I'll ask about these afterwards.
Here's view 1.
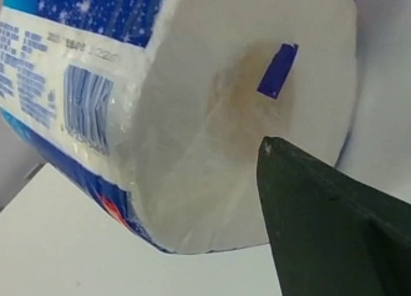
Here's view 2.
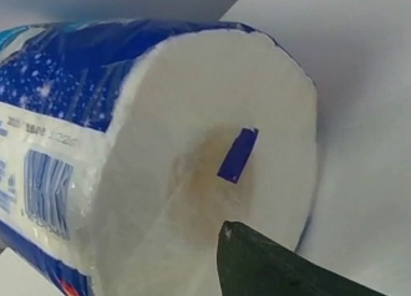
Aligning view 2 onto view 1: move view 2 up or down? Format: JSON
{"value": "up"}
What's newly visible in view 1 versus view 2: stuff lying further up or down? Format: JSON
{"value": "down"}
